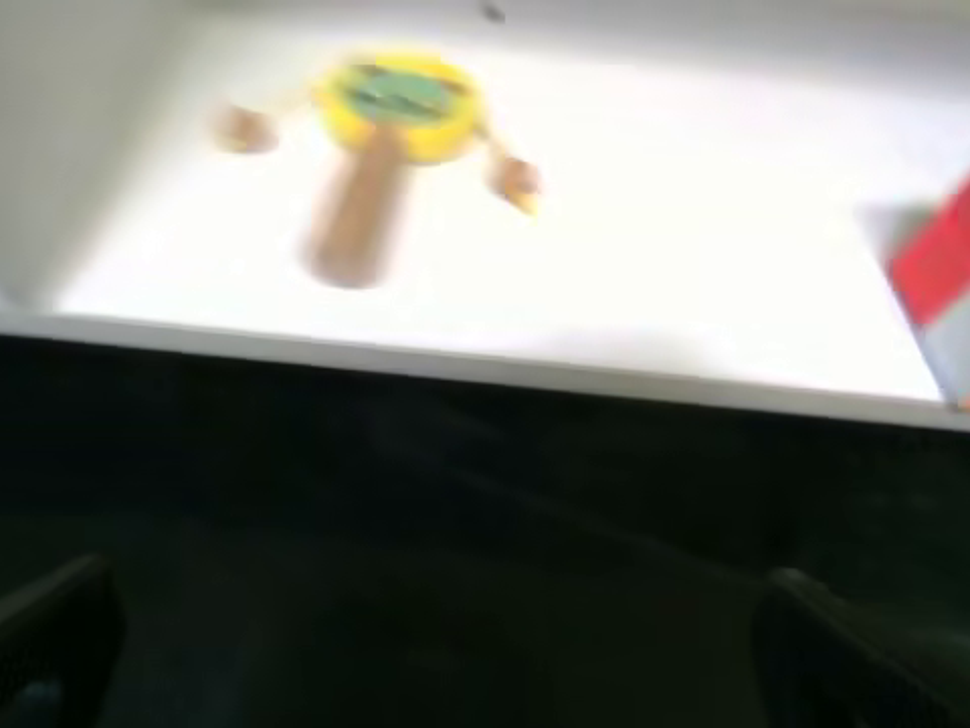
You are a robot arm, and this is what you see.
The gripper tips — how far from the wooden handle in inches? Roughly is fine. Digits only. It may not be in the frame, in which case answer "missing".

6

